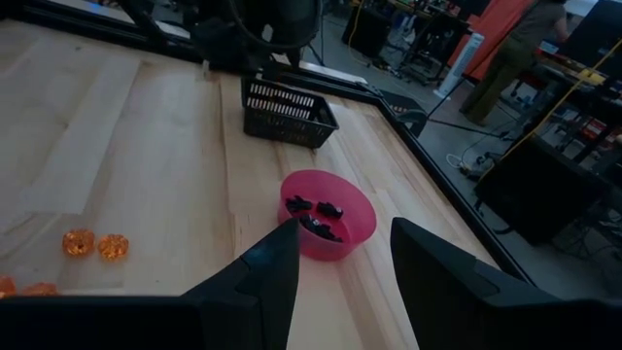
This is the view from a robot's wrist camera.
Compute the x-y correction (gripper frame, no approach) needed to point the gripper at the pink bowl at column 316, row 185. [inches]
left by 0.3 and down by 4.0
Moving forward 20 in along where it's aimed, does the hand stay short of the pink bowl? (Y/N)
N.
